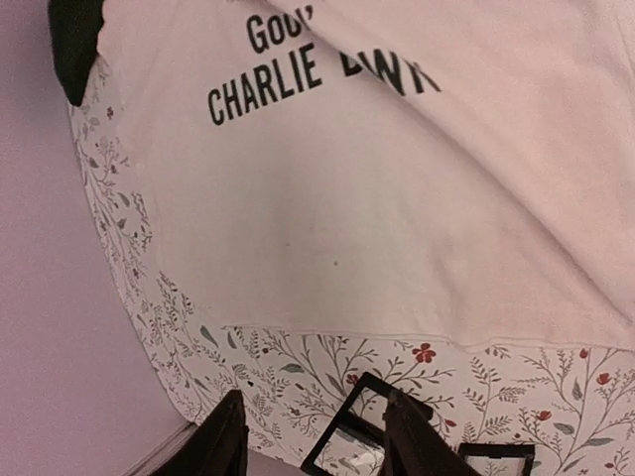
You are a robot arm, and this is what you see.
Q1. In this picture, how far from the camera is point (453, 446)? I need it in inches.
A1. 9.7 in

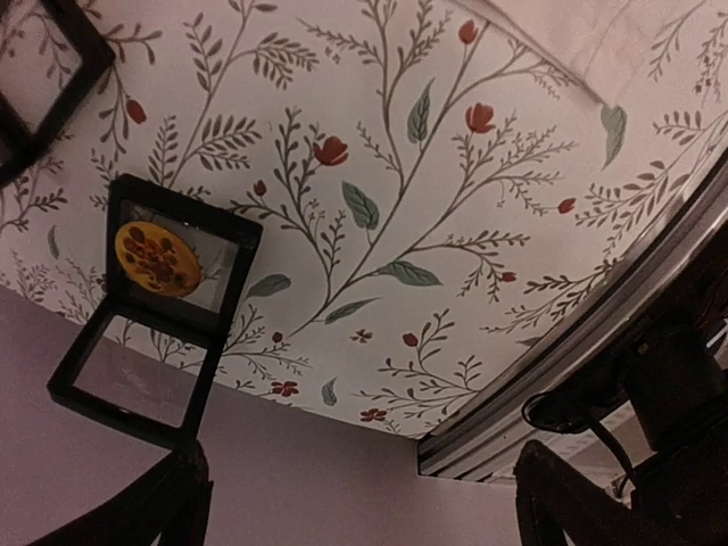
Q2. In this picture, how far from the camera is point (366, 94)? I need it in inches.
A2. 4.9 in

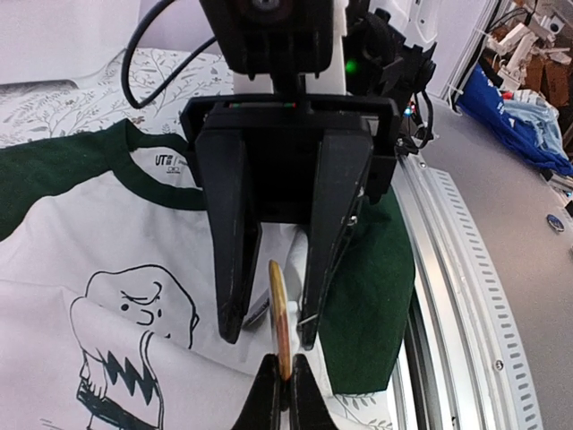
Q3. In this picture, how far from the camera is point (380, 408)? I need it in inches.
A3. 6.9 in

